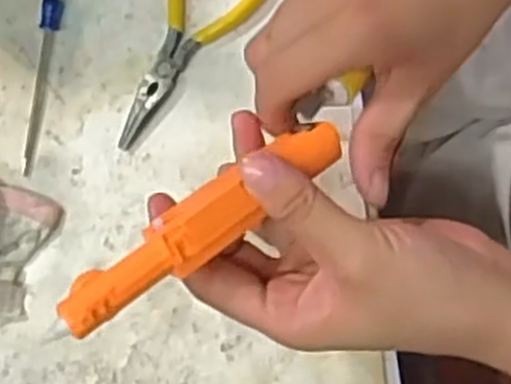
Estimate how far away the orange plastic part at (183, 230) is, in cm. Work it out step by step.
Endpoints: (64, 329), (335, 127)
True span ≈ 12.4 cm
Span in the image = sqrt((335 - 64)^2 + (329 - 127)^2) = 338 px
Focal length ≈ 820 px
Distance from the camera = focal length * true span / span in the image = 820 * 12.4 / 338 = 30.1 cm
